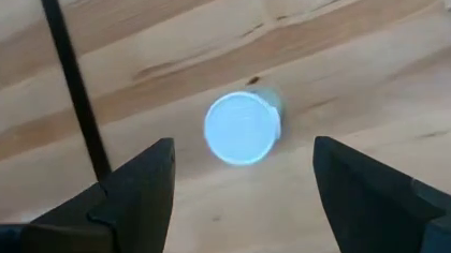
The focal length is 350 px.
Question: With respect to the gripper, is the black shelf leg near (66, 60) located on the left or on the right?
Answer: From what I can see, left.

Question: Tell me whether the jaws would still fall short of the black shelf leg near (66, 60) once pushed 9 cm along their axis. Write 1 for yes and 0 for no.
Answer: 1

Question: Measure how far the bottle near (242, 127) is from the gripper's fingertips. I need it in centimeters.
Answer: The fingertips are 2.2 cm from the bottle near (242, 127).

